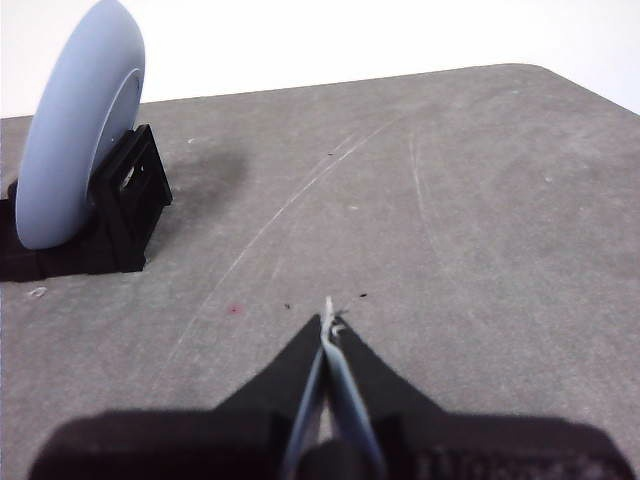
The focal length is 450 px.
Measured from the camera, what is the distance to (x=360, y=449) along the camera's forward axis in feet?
0.27

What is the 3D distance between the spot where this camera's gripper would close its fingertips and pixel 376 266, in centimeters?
20.7

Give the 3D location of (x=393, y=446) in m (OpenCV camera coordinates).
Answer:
(0.009, 0.028, 0.062)

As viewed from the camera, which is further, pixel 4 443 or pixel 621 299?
pixel 621 299

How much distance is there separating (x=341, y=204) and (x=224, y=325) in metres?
0.17

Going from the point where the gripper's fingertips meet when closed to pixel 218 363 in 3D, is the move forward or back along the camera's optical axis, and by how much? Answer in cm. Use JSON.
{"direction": "forward", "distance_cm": 13.8}

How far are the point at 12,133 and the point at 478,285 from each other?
2.202ft

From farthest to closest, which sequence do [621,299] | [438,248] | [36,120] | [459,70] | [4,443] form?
[459,70] > [438,248] > [621,299] > [36,120] > [4,443]

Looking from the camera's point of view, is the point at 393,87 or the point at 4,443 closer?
the point at 4,443

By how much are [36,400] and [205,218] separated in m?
0.20

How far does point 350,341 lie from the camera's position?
109 mm

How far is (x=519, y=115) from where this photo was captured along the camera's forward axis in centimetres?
56.5

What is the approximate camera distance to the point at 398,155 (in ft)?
1.63

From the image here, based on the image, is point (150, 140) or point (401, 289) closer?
point (401, 289)

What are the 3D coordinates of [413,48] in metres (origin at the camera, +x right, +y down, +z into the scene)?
(0.134, -0.298, 0.710)

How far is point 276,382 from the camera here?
0.288ft

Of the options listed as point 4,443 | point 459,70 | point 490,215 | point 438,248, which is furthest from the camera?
point 459,70

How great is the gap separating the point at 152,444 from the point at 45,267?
0.36 m

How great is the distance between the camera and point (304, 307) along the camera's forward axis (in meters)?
0.31

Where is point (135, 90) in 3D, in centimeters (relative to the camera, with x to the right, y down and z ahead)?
(-15.0, -11.5, 35.3)

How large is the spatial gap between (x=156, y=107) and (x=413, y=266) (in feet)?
1.75

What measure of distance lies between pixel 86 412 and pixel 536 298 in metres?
0.28

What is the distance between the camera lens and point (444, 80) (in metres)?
0.71

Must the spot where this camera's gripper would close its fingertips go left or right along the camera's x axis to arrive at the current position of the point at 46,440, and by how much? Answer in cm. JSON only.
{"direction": "left", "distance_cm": 14.7}

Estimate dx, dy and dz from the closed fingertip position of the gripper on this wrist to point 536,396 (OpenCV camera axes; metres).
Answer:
(0.110, 0.057, 0.105)

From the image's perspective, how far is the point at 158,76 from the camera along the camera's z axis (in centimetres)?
69.4

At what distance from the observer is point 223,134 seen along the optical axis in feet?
1.92
